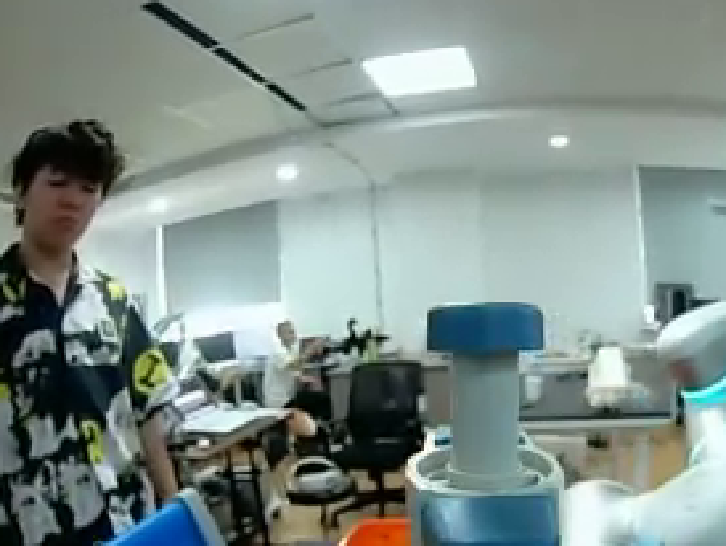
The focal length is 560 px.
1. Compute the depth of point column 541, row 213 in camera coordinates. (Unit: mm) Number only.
5336
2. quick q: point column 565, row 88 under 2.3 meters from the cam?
nope
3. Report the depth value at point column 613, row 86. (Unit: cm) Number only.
348.7
